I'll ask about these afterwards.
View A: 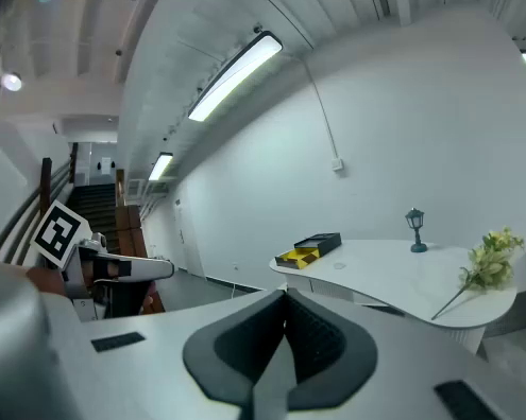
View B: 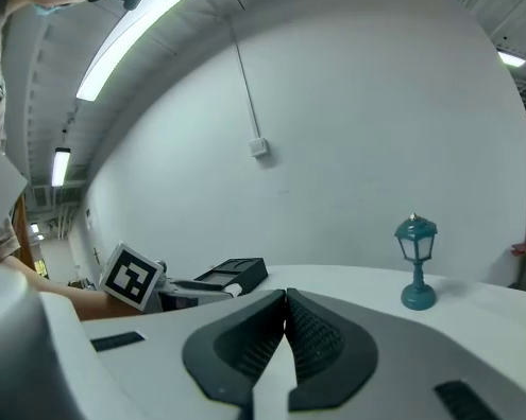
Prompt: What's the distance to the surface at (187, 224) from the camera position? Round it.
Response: 4 feet.

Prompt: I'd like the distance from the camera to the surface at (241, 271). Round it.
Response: 2 feet.

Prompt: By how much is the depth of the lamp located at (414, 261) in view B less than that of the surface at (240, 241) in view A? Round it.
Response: 7 feet.

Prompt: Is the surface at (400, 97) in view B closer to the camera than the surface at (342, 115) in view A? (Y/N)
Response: Y.

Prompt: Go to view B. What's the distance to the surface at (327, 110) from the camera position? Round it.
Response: 2 feet.

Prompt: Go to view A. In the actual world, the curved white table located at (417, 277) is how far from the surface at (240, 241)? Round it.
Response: 7 feet.

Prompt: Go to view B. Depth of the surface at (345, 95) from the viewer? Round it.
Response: 2 feet.

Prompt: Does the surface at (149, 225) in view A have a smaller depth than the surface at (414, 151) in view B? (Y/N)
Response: N.

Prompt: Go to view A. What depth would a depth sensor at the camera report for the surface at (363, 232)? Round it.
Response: 4 feet.

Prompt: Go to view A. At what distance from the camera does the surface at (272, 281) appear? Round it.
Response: 6 feet.

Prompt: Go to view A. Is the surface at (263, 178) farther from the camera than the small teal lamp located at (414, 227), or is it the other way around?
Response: The surface at (263, 178).

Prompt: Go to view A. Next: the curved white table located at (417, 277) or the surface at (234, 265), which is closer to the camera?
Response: The curved white table located at (417, 277).

